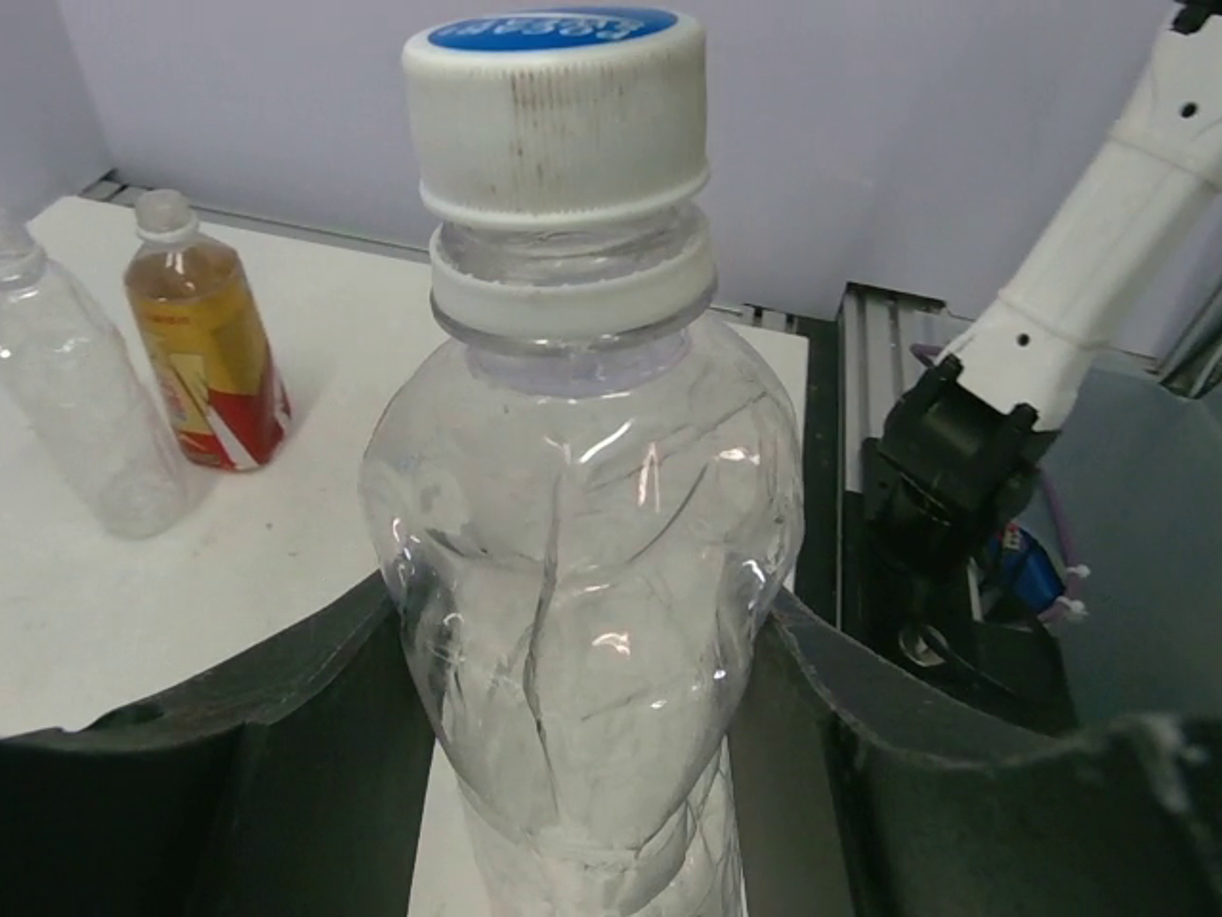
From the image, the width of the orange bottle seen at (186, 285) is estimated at 65 mm.
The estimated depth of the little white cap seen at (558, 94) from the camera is 68 mm.
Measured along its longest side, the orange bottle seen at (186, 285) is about 181 mm.
